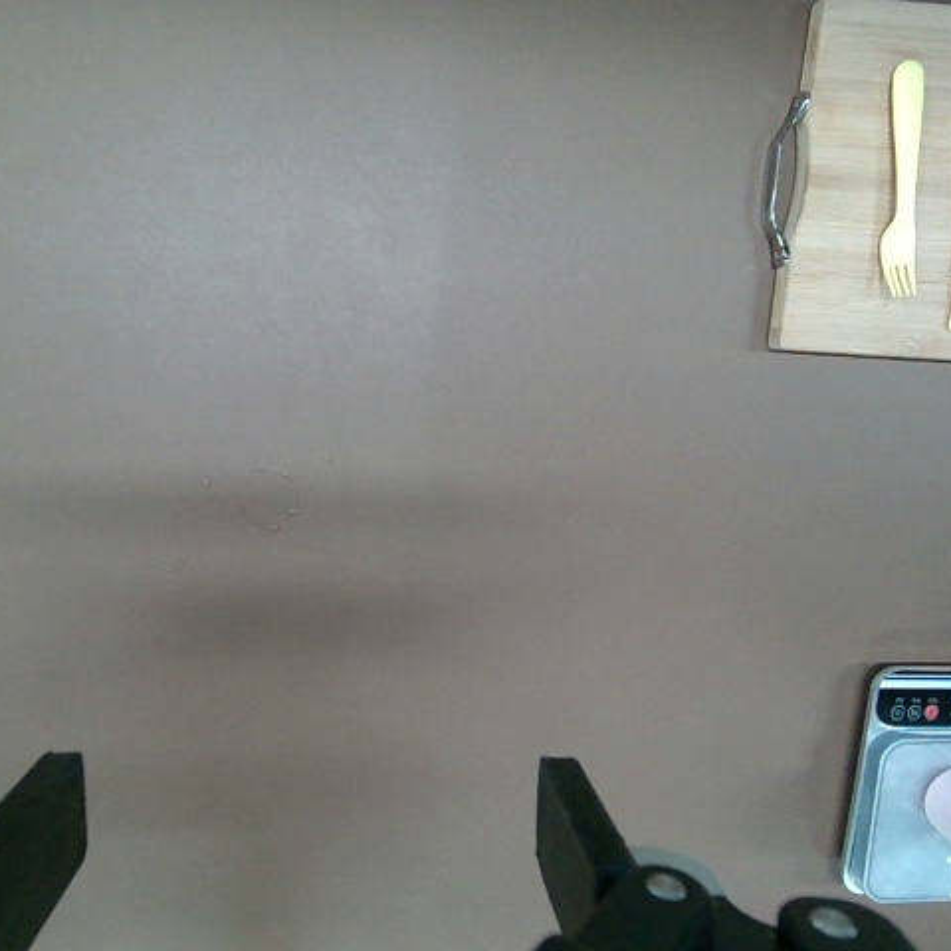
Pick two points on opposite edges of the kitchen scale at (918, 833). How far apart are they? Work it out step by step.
Physical size ~ 19.8 cm
Edges: (917, 666), (917, 900)
Size in the image = 900 - 666 = 234 px
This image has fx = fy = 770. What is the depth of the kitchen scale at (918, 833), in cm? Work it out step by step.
Depth = focal length * physical size / size in the image = 770 * 19.8 / 234 = 65.2 cm
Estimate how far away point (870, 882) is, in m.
0.627
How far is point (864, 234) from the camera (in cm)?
55.4
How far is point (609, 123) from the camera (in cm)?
53.3
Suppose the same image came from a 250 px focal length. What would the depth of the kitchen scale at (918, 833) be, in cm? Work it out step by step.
Depth = focal length * physical size / size in the image = 250 * 19.8 / 234 = 21.2 cm
